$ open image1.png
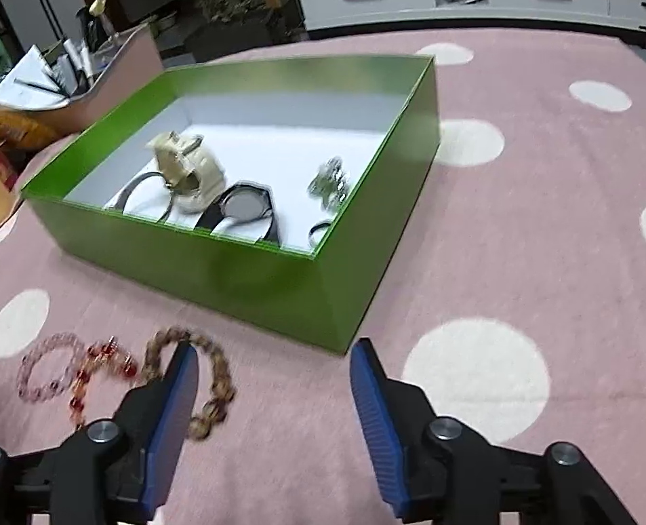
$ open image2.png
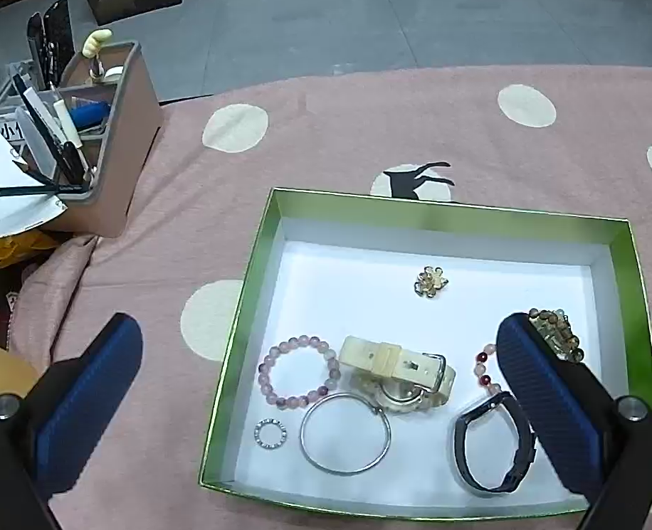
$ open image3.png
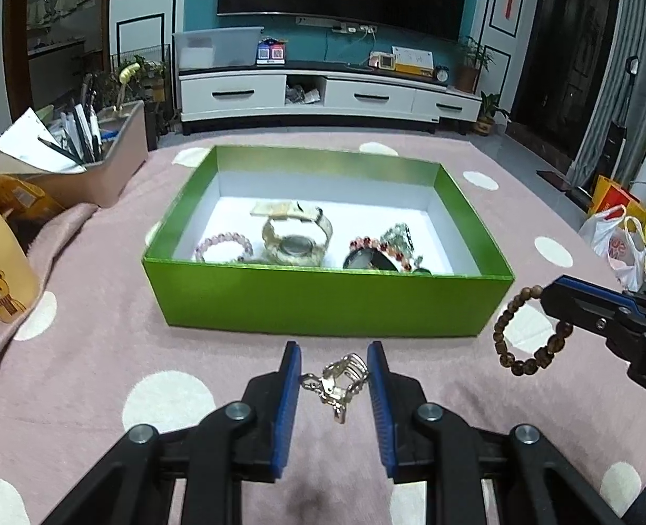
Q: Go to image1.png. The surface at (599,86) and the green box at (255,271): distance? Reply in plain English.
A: I get 41.3 centimeters.
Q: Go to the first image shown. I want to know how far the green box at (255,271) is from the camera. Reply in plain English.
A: Close to 18.3 centimeters.
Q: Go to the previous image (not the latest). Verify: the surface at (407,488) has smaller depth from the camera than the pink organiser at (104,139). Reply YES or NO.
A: YES
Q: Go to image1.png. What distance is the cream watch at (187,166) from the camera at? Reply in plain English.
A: The cream watch at (187,166) sits about 29.7 centimeters away.
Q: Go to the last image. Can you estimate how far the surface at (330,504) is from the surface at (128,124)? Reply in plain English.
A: My estimate is 50.9 centimeters.
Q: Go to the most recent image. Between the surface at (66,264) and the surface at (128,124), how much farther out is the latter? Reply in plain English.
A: About 10.4 centimeters.
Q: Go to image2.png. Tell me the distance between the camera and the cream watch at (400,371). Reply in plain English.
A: Roughly 25.7 centimeters.
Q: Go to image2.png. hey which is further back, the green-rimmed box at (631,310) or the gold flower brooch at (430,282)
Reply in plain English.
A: The gold flower brooch is further away.
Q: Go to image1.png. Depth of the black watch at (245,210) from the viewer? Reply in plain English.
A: Depth: 28.3 centimeters.
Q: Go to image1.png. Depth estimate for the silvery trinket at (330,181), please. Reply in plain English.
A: I'd estimate 29.0 centimeters.
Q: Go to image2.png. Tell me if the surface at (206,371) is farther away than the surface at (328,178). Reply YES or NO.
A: NO
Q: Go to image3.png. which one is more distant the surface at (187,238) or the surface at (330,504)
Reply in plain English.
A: The farther one is the surface at (187,238).
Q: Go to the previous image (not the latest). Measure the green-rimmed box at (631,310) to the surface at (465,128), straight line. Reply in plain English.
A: Roughly 25.3 centimeters in a straight line.
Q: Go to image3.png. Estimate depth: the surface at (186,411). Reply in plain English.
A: Around 19.5 centimeters.
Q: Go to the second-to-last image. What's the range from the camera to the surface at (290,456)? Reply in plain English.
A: Roughly 28.6 centimeters from the viewpoint.
